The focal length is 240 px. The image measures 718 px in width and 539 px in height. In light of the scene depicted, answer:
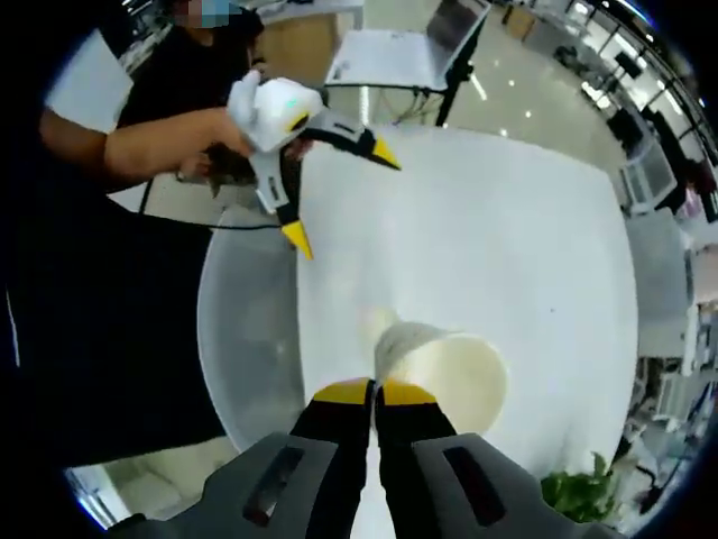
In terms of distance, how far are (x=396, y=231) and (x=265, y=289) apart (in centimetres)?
28.4

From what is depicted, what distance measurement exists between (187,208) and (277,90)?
1.315 meters

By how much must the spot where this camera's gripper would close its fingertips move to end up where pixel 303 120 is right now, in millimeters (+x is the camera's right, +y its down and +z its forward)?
(-72, -193, 49)

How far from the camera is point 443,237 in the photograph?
47.9 centimetres

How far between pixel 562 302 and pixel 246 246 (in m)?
0.728

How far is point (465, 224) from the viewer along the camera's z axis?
486 millimetres

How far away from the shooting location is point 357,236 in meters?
0.474

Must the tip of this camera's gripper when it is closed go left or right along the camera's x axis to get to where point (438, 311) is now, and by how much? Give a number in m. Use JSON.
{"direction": "right", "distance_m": 0.122}

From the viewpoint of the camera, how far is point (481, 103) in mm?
1670

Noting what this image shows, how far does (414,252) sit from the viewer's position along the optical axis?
472mm

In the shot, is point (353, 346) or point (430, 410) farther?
point (353, 346)

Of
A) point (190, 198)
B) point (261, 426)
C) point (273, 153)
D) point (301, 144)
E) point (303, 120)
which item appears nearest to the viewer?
point (303, 120)

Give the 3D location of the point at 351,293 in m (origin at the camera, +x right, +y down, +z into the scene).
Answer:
(-0.036, 0.039, 0.454)

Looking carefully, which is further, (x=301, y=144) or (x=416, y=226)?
(x=416, y=226)

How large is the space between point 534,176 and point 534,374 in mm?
531

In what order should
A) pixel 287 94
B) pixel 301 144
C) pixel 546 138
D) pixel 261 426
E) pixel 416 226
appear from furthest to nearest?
pixel 546 138
pixel 416 226
pixel 261 426
pixel 301 144
pixel 287 94

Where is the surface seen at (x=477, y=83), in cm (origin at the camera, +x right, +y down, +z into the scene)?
(113.2, -201.1, 172.6)

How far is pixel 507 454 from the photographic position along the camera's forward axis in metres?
0.393

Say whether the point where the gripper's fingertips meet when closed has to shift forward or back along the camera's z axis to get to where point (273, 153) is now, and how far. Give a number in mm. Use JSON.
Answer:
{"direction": "forward", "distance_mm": 83}

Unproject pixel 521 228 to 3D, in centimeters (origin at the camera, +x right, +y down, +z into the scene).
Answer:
(36.7, -11.0, 49.0)

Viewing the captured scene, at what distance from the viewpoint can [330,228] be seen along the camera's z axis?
0.475 meters

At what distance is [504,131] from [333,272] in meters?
2.163

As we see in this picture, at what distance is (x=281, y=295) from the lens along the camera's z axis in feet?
1.505

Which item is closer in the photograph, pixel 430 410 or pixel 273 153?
pixel 430 410

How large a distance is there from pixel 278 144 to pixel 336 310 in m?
0.322

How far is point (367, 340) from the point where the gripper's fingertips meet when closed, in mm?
321

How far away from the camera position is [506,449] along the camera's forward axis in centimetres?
39.6
